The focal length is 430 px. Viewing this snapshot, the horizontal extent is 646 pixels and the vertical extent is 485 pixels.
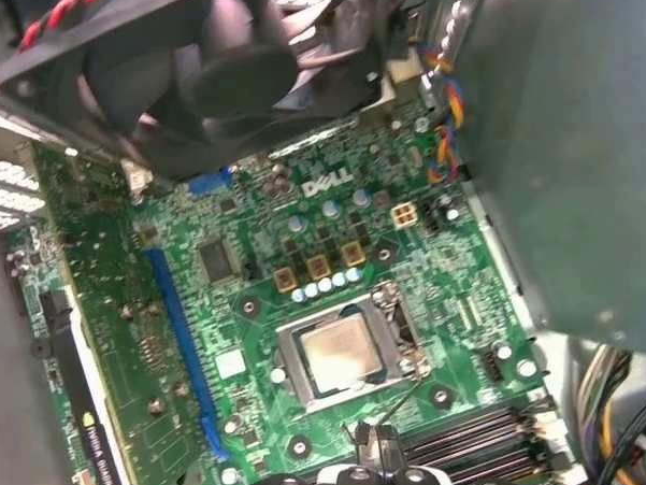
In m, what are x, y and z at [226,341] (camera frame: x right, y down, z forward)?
(-0.050, 0.051, 0.219)

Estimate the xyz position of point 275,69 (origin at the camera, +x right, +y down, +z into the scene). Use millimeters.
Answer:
(-14, -50, 122)

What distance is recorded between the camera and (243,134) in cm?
17.2

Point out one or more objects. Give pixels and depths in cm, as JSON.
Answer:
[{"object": "green motherboard", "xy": [248, 266], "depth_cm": 22.2}, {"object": "cpu", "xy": [342, 354], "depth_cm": 21.0}]

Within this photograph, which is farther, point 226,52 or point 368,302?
point 368,302

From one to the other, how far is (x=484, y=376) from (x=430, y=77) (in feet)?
0.51

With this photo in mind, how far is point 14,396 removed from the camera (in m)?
0.21

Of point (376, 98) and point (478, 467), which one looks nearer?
point (376, 98)

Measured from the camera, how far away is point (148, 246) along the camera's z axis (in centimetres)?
22.0

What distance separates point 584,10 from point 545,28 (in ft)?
0.06

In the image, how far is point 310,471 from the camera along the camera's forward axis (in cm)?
21.1

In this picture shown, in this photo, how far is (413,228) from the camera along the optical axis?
0.714ft

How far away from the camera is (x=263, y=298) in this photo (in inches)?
8.66

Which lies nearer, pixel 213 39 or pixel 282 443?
pixel 213 39

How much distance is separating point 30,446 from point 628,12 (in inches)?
11.19

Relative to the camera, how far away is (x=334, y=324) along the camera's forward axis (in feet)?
0.69

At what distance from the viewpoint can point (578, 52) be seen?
111 millimetres

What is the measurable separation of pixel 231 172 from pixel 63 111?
12.2 cm
